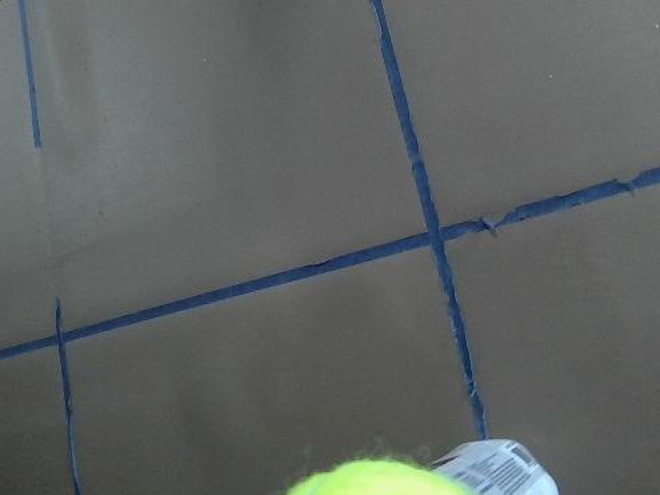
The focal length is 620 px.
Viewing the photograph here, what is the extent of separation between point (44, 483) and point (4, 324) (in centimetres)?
17.2

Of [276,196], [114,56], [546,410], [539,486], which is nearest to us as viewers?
[539,486]

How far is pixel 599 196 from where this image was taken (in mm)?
405

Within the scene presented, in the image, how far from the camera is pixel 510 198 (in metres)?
0.431

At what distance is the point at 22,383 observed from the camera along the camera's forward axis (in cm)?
64.5

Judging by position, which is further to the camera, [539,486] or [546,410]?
[546,410]

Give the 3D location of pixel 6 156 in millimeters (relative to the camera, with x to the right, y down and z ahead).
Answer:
(-361, -101, 680)

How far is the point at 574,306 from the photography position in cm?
40.8

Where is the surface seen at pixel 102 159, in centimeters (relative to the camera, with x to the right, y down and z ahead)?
(-22.9, -8.8, 61.3)

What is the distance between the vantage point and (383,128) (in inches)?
18.77

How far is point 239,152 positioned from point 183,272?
0.395 ft

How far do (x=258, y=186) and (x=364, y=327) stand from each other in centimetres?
15.3

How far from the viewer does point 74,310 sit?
2.025 ft

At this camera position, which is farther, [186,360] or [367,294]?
[186,360]

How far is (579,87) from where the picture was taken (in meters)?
0.414

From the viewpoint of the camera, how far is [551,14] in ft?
1.392

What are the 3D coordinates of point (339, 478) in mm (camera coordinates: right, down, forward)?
(2, 48, 131)

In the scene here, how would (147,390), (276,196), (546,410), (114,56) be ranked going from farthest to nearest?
1. (114,56)
2. (147,390)
3. (276,196)
4. (546,410)

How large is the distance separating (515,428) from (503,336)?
6.1cm

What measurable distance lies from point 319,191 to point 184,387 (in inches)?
8.42

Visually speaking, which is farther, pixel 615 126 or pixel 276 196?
pixel 276 196

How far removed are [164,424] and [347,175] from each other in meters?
0.279

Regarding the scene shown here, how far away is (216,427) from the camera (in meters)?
0.531
